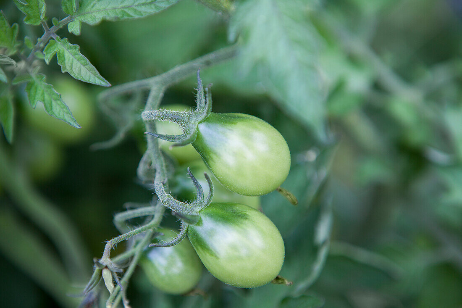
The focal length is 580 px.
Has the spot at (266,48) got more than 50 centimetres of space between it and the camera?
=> No.
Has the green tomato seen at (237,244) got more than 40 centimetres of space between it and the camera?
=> No.
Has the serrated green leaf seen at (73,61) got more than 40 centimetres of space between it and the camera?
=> No.
